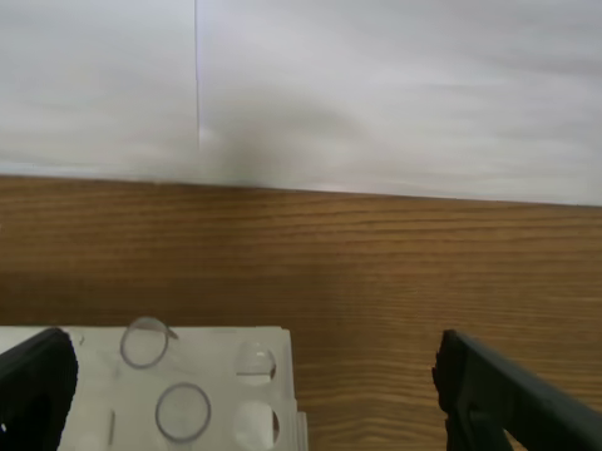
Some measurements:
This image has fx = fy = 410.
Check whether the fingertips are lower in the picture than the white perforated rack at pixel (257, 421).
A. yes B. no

B

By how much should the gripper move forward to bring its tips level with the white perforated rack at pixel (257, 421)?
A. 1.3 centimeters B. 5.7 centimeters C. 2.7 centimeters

C

